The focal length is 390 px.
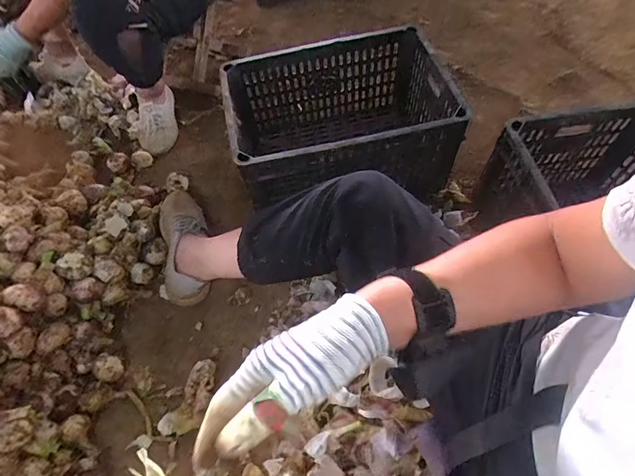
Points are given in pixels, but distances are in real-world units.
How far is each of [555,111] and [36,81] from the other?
1.296 m

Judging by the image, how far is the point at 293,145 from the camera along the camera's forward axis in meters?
0.906

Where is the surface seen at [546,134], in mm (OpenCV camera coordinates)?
(402, -182, 676)

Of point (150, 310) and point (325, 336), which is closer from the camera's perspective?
point (325, 336)

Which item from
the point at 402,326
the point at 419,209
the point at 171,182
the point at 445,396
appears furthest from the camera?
the point at 171,182

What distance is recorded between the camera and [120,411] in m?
0.665

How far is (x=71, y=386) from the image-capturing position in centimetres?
65.5

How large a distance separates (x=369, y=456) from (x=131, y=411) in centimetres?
41.0

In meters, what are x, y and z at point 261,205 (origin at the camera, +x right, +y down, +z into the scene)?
(-0.104, -0.061, 0.715)

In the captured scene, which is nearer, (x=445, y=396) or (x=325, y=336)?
(x=325, y=336)

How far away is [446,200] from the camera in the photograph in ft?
2.595

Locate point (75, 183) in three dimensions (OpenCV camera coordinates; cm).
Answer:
(-50.9, -11.5, 81.1)

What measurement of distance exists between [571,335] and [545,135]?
442mm

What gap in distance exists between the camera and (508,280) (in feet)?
1.112

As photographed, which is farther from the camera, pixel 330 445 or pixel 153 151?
pixel 153 151

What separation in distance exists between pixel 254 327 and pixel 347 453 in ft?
0.889

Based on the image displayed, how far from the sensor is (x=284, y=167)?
0.674 metres

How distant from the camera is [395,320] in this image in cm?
31.3

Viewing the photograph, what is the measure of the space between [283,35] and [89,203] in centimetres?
78.2

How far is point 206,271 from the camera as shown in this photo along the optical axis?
70.4 centimetres

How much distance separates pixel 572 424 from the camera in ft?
0.855

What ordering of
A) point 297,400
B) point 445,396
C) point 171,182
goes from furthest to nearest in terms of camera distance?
point 171,182
point 445,396
point 297,400

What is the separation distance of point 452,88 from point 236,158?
0.386 meters
